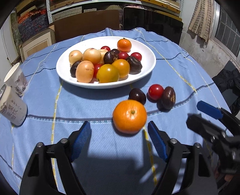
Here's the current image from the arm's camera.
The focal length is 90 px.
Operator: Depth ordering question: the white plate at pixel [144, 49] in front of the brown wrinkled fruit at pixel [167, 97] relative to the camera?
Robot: no
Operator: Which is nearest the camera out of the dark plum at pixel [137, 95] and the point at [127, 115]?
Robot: the point at [127, 115]
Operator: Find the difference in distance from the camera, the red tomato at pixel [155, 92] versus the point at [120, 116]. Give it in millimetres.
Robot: 43 mm
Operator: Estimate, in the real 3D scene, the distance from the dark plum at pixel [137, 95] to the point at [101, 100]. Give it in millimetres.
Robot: 65 mm
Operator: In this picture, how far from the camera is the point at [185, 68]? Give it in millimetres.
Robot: 214 mm
